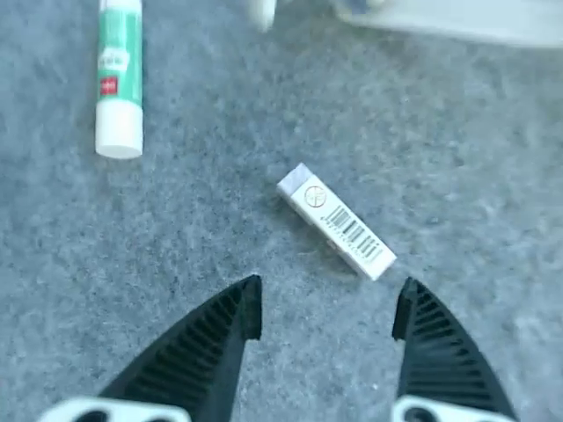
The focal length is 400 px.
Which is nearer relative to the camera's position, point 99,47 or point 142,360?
point 142,360

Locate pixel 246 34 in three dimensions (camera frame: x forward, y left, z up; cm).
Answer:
(20.8, 2.3, 9.2)

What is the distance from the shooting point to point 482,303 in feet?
0.607

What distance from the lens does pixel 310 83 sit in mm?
204

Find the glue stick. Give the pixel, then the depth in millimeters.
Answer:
(119, 79), 177 millimeters

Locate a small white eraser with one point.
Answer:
(336,222)

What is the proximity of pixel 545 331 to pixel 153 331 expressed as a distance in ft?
0.586

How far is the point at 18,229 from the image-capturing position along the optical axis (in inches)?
7.08

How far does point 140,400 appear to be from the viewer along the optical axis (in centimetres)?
7.8

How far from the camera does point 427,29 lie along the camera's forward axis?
21.5 centimetres

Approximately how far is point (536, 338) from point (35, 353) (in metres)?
0.223

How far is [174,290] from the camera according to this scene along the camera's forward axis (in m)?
0.178

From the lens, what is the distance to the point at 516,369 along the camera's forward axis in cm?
18.0

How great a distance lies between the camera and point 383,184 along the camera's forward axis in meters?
0.194

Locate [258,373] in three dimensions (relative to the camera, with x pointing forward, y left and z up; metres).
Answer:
(0.173, 0.015, -0.070)

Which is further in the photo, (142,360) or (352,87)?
(352,87)

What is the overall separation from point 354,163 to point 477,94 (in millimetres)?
77

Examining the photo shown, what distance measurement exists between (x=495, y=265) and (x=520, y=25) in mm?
135

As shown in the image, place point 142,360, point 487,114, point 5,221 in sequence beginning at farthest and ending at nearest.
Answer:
point 487,114 → point 5,221 → point 142,360
